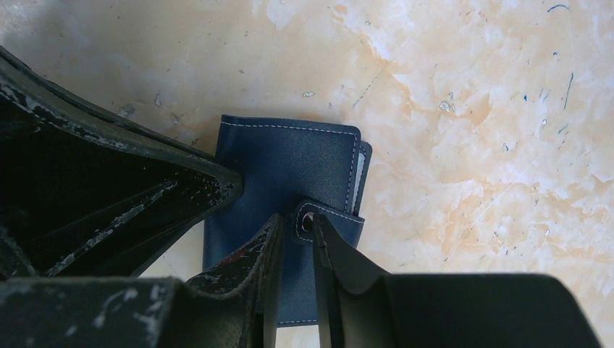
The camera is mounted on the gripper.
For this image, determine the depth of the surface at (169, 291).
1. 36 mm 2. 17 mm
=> 1
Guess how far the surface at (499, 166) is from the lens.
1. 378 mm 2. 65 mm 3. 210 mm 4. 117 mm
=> 3
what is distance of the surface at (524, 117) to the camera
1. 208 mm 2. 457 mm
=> 1
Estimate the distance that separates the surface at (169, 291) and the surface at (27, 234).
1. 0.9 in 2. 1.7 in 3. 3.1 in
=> 3
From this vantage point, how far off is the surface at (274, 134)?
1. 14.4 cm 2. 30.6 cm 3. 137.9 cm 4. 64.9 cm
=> 1
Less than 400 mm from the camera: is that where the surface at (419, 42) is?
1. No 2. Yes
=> 2
